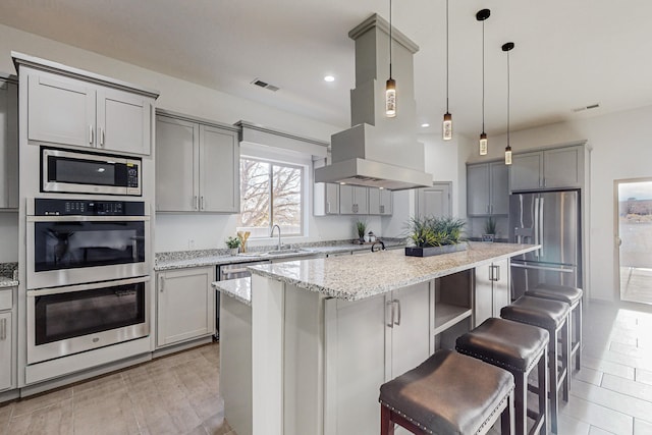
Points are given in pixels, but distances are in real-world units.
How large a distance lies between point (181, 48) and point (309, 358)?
305cm

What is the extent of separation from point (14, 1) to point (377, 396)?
3.85 m

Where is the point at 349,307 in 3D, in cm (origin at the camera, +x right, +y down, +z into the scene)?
(11, 43, 139)

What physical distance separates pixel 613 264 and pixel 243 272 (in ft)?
18.6

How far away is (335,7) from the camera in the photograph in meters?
2.27

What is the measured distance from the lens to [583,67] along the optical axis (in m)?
3.20

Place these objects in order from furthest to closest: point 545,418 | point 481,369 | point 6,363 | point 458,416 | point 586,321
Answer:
point 586,321
point 6,363
point 545,418
point 481,369
point 458,416

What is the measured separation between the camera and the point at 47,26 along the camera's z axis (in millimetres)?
2570

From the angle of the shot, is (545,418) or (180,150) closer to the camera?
(545,418)

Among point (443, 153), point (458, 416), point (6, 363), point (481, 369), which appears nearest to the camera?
point (458, 416)

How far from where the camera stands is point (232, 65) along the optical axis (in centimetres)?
316

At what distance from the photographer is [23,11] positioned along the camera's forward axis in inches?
93.7

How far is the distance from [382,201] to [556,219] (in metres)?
2.75

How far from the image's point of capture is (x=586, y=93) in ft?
12.7

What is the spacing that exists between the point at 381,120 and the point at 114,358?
122 inches

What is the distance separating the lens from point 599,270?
187 inches

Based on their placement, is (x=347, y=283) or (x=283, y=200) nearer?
(x=347, y=283)

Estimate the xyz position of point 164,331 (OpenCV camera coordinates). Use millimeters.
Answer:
(-1611, 1138, 2896)

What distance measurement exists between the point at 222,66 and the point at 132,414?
10.7ft

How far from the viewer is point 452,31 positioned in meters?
2.58

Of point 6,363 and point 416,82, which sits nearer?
point 6,363

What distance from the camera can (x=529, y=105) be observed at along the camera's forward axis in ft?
14.1

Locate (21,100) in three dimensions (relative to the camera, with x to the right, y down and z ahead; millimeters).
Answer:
(-2311, -890, 2207)
